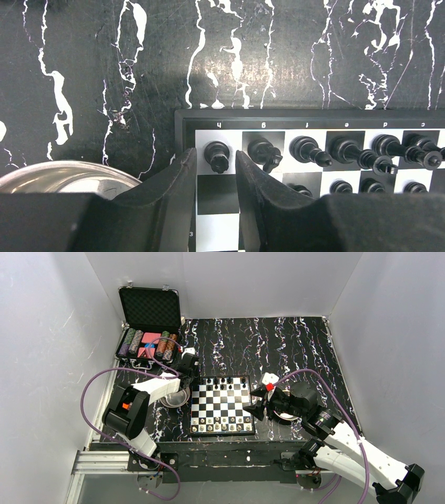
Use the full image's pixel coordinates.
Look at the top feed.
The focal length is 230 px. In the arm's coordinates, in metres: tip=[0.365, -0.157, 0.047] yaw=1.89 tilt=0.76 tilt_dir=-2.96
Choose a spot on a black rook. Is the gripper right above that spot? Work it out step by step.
Black rook: pixel (216, 155)
Spot straight below the gripper: (214, 154)
Error right in the picture: about 0.002 m
Error up in the picture: about -0.001 m
Picture right, in the arm's axes = (cos(yaw), sin(yaw)) = (cos(1.89), sin(1.89)) = (-0.314, 0.949)
Picture up, in the arm's axes = (-sin(yaw), cos(yaw)) = (-0.949, -0.314)
Move = error right * picture right + error up * picture up = 0.002 * (-0.314, 0.949) + (-0.001) * (-0.949, -0.314) = (0.000, 0.002) m
New position = tip + move = (0.365, -0.157) + (0.000, 0.002) = (0.365, -0.155) m
Length of the move = sqrt(0.000^2 + 0.002^2) = 0.002 m
Lined up (within 0.02 m)? 0.002 < 0.02, so yes
